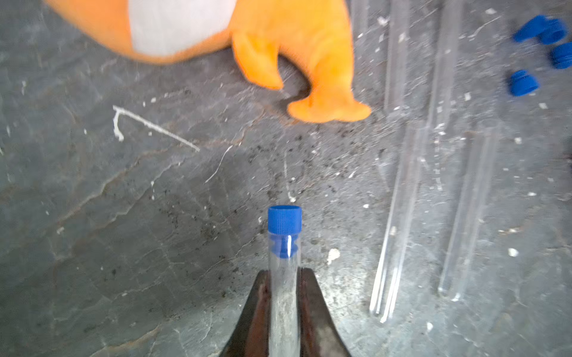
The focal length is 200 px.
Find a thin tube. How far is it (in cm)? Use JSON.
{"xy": [384, 295], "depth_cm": 15.4}
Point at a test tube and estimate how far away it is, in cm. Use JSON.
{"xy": [284, 216], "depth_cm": 8.9}
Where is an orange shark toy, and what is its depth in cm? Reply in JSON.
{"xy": [158, 31], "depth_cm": 10.5}
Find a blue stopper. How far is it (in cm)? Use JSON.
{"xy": [521, 84], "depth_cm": 19.1}
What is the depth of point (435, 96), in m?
0.186
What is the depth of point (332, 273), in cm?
15.2
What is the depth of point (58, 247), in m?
0.134
